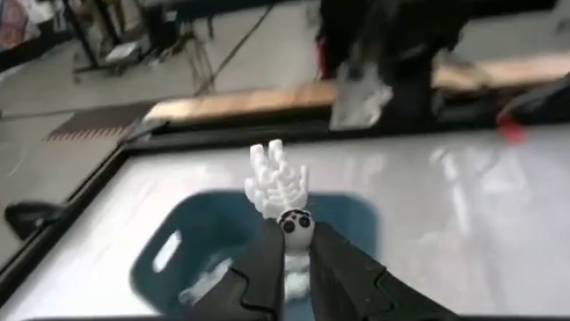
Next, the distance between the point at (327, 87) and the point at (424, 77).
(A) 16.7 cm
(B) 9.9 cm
A
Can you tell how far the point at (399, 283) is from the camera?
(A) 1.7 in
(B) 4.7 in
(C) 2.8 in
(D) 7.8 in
C
